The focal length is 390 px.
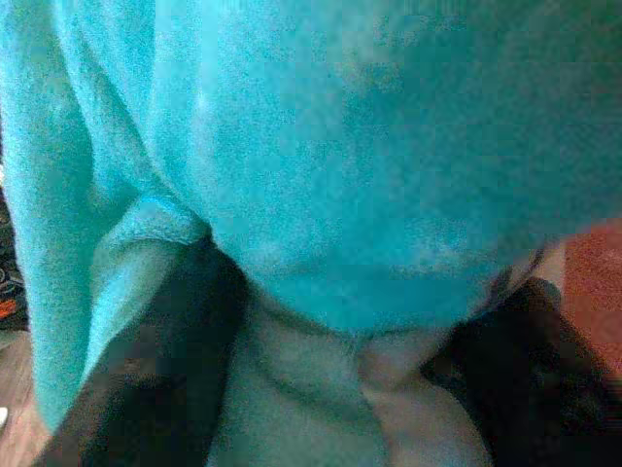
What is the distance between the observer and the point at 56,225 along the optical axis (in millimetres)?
83

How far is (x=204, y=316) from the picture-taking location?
0.07 meters

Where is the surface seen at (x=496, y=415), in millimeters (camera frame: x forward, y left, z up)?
(66, -31, -31)

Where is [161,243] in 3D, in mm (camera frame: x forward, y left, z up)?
(80, 30, -3)

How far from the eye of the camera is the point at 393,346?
0.231 feet

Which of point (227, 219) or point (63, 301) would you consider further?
point (63, 301)

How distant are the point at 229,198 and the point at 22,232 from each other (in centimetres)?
5.7

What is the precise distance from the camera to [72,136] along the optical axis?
0.266 feet

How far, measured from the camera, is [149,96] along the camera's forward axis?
0.211ft

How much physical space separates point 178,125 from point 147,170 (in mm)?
21

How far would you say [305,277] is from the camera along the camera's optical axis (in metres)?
0.06

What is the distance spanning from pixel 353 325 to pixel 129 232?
0.161 ft

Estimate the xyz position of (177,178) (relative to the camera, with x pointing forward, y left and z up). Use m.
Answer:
(0.068, 0.023, 0.009)

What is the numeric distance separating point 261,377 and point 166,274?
0.03 m

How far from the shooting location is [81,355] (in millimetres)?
92

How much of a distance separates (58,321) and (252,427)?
0.174 ft

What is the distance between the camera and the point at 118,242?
8.3 cm

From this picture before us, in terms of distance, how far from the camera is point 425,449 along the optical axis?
0.214 feet

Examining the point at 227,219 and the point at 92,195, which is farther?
the point at 92,195

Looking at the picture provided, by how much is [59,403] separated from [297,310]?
0.07 metres

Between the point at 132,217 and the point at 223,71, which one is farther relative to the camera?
the point at 132,217
